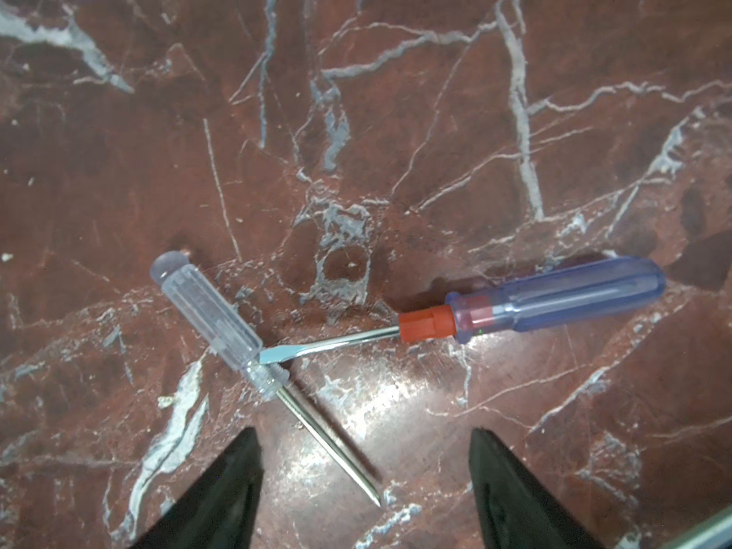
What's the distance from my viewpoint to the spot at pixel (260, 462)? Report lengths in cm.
9.5 centimetres
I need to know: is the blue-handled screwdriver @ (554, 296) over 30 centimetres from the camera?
no
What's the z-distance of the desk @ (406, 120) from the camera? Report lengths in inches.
5.2 inches
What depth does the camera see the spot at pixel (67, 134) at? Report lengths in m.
0.139 metres
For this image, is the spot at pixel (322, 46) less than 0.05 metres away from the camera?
no
